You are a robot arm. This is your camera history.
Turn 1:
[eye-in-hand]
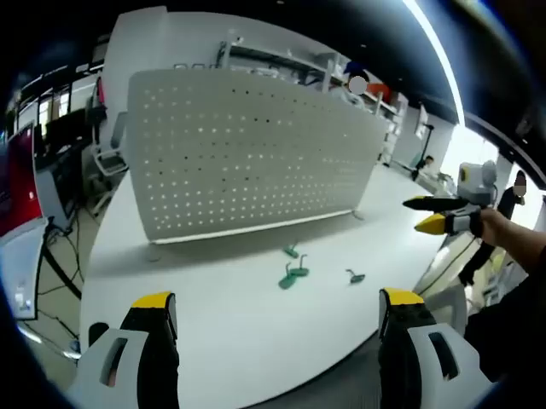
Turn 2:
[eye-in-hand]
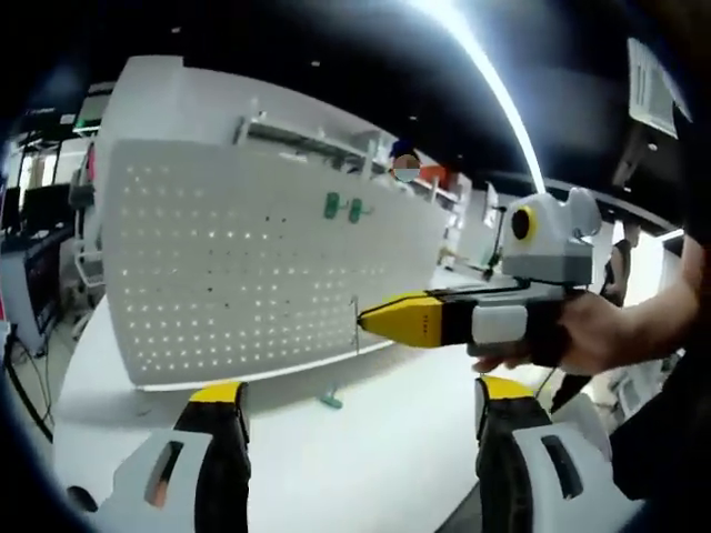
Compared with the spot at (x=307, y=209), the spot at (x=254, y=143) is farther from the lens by 73.2 in.
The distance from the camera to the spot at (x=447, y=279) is 65.2 in.
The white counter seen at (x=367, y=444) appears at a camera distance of 11.2 in.
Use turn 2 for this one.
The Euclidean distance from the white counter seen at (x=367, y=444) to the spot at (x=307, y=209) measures 14.5 in.
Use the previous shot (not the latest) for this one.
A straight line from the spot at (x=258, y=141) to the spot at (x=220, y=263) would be 10.6 in long.
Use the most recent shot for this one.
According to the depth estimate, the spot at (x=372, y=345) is 22.2 in from the camera.
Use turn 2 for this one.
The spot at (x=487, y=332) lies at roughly 4.3 in from the camera.
